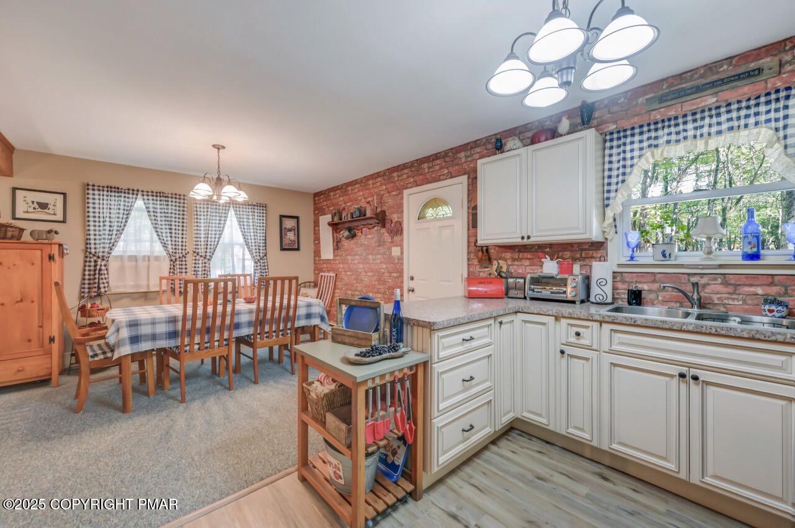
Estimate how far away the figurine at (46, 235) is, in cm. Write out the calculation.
Opposite edges: (29, 234), (58, 234)
Actual span: about 29.4 cm
Apparent span = 58 - 29 = 29 px
Focal length: about 310 px
Distance from the camera = focal length * actual span / apparent span = 310 * 29.4 / 29 = 314.3 cm
